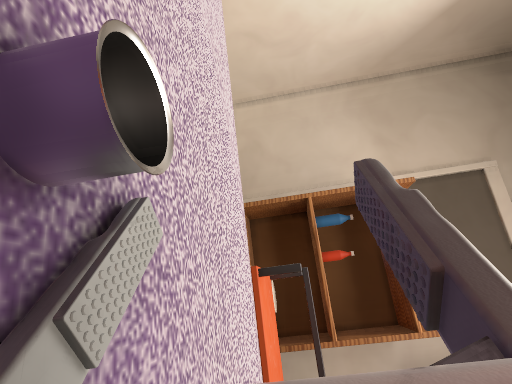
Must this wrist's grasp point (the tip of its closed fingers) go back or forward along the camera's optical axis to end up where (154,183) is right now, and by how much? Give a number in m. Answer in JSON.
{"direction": "forward", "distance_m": 0.038}

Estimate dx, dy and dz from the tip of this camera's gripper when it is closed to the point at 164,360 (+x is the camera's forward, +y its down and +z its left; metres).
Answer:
(0.016, 0.085, 0.046)

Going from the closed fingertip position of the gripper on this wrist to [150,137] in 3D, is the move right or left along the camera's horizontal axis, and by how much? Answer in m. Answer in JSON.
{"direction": "left", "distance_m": 0.039}

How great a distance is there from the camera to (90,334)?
9.1cm

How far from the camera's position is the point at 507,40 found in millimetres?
2383

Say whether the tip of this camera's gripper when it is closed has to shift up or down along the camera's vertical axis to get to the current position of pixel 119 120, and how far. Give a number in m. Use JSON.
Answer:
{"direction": "up", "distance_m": 0.031}

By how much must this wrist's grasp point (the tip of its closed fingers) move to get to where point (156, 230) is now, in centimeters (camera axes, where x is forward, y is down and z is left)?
(0.1, 1.5, 4.5)

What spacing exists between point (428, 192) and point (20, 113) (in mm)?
2548

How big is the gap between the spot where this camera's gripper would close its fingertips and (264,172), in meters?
2.38

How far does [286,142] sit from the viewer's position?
101.09 inches

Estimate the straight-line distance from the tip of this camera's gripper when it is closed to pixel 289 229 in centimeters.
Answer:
205.5

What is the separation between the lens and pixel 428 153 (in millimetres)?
2366

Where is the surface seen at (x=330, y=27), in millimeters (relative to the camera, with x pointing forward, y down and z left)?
(2063, -1094, -496)

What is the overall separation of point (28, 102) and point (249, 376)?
0.37 metres

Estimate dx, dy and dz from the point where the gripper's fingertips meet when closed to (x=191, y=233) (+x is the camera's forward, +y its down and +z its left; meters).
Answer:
(0.090, 0.029, 0.047)

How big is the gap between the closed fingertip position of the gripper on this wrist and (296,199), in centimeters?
174.7

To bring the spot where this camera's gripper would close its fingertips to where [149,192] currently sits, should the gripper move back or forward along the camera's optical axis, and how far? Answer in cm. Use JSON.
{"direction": "forward", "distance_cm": 3.0}

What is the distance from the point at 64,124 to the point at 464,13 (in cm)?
273.9

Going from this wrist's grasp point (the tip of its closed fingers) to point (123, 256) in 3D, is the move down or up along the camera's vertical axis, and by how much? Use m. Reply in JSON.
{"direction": "down", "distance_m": 0.021}

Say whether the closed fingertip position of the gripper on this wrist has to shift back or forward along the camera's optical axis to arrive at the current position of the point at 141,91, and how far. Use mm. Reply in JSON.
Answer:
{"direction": "back", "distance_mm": 27}
